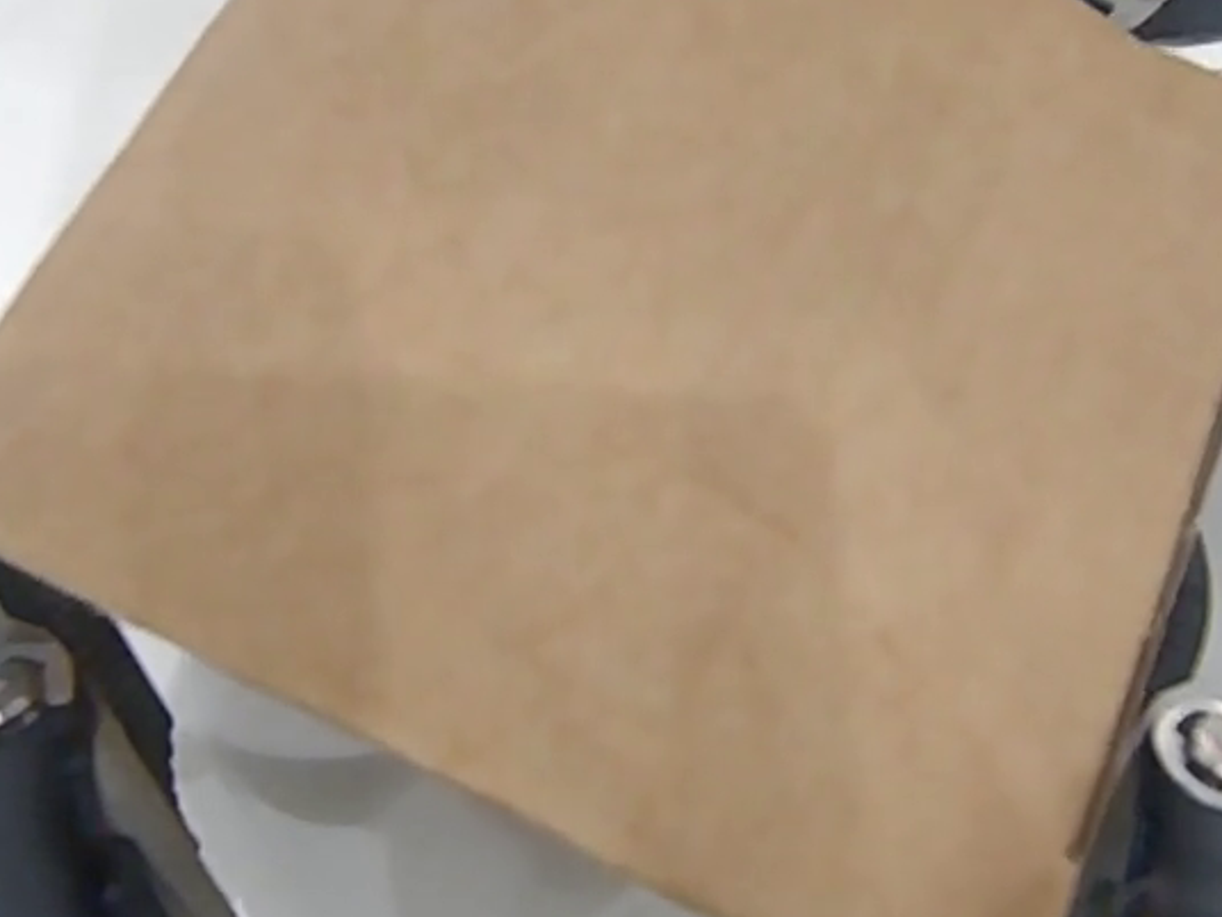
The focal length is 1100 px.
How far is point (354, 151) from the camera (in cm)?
7.6
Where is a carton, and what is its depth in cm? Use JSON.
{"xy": [630, 318], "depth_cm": 7.6}
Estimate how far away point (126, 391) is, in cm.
6.9
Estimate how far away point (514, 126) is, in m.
0.079
